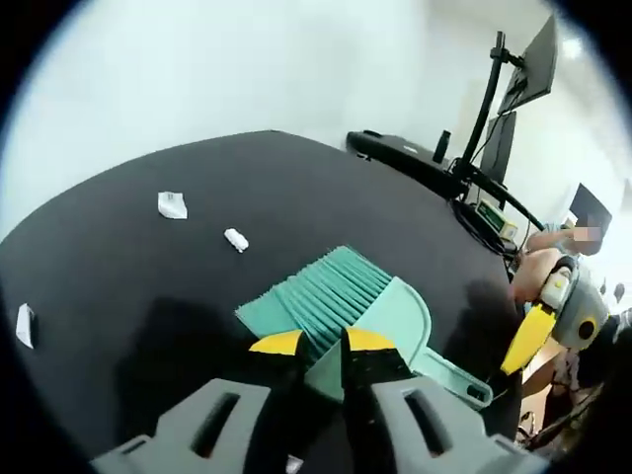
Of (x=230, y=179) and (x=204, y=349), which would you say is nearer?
(x=204, y=349)

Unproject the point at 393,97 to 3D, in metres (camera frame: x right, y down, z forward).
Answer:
(0.479, -0.916, 1.079)

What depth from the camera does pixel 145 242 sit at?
0.142m

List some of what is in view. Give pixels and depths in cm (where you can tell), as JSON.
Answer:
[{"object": "mint handle", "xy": [456, 375], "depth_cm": 10.8}, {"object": "teal-bristled broom", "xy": [318, 289], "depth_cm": 15.2}, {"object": "mint dustpan", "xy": [400, 314], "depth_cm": 14.8}, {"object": "black table", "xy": [118, 276]}]

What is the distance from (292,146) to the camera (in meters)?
0.454

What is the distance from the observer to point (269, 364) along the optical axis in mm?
73

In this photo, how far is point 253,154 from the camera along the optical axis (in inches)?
14.28

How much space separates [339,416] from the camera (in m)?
0.083

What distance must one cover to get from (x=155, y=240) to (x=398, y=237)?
26.4 centimetres

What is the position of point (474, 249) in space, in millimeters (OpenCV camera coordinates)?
(258, 20, 280)

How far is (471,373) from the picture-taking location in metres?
0.110

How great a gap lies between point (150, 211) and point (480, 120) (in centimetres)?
88.4

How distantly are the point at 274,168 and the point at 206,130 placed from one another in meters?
0.257

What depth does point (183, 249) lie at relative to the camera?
0.151 m

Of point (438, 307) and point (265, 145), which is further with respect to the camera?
point (265, 145)

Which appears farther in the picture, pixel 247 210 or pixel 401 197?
pixel 401 197

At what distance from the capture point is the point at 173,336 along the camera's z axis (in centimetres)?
9.5

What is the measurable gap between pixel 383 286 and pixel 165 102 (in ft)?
1.643
